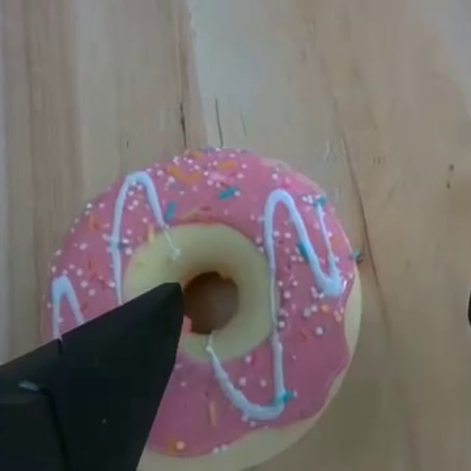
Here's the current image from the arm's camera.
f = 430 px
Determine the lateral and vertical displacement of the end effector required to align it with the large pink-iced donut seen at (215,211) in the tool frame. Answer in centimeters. 3 cm to the left; 2 cm up.
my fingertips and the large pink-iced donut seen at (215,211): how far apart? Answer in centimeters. 4 cm.
